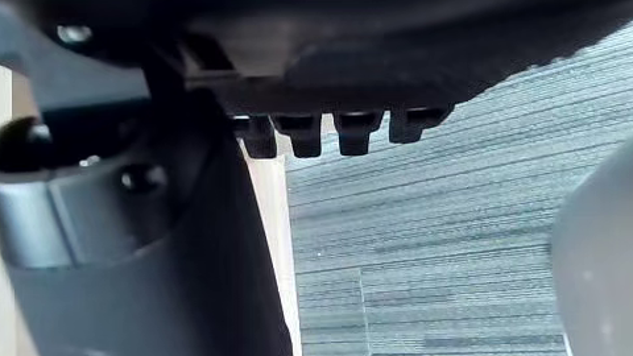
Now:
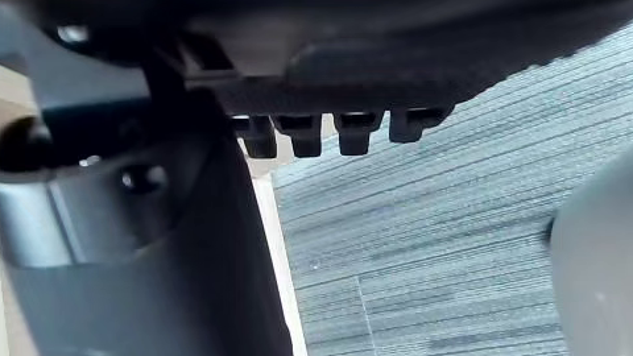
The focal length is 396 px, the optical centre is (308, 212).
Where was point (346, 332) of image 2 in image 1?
[341, 322]
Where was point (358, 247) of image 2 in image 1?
[363, 238]
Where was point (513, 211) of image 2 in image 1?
[524, 220]
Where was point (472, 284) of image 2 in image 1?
[473, 287]
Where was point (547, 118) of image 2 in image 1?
[570, 130]
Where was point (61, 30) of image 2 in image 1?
on the gripper
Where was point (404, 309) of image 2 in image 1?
[402, 305]
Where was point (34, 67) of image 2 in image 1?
on the gripper
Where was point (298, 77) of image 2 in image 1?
on the gripper
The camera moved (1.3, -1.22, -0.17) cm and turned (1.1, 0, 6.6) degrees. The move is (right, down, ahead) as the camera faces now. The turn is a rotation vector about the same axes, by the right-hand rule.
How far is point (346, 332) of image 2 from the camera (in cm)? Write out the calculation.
Same point in image 1: (341, 322)
Lens distortion: small
With the camera's turn undone = (341, 322) rotated by (-1.1, 0, -6.6) degrees = (354, 326)
Disparity in x = 354 - 346 = 8 px, too small to triangulate
Depth by eye ≈ 63.1 cm
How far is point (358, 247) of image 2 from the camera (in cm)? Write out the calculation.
Same point in image 1: (363, 238)
Lens distortion: small
With the camera's turn undone = (363, 238) rotated by (-1.1, 0, -6.6) degrees = (366, 239)
Disparity in x = 366 - 358 = 8 px, too small to triangulate
Depth by eye ≈ 63.1 cm
